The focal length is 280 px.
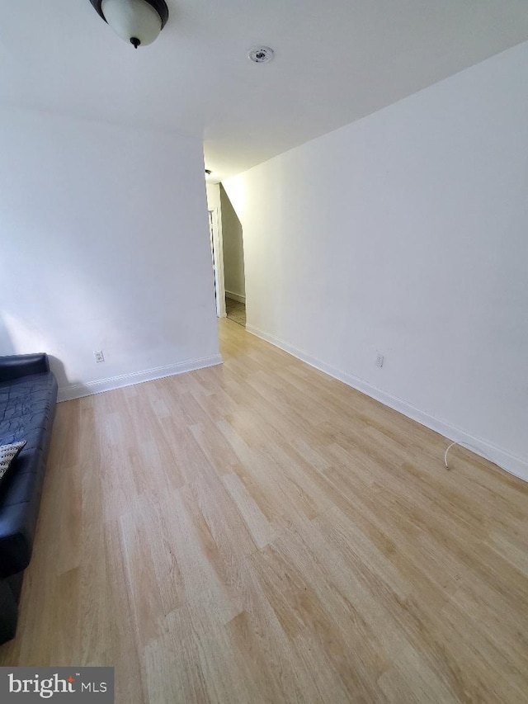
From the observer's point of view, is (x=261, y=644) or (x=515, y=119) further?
(x=515, y=119)

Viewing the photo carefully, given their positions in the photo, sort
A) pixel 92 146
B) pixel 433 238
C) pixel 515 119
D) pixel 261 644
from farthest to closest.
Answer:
1. pixel 92 146
2. pixel 433 238
3. pixel 515 119
4. pixel 261 644

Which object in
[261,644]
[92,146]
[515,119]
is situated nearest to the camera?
[261,644]

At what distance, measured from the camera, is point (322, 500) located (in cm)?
156

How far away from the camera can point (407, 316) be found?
219 cm

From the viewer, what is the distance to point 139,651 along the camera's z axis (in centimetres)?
99

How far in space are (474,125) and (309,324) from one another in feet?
6.66

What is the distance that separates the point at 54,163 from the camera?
2.19 metres

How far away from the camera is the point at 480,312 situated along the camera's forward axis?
69.4 inches

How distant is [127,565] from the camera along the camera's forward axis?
4.11 ft

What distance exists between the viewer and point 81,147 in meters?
2.25

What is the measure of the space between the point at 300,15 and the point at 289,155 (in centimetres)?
185

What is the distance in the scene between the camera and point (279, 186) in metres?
3.22

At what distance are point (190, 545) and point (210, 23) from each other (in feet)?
7.90

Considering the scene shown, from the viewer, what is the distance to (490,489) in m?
1.62

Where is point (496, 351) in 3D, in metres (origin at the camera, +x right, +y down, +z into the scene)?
(1.43, -0.01, 1.73)

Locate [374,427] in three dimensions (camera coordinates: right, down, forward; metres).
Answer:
(0.86, 0.58, 2.18)

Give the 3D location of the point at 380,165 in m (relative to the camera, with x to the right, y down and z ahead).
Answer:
(0.89, -1.43, 2.15)

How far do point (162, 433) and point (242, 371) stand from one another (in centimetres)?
123

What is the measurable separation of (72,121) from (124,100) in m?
0.60

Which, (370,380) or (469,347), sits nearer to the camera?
(469,347)

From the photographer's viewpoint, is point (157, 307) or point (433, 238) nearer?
point (433, 238)

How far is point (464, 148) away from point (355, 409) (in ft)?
6.25
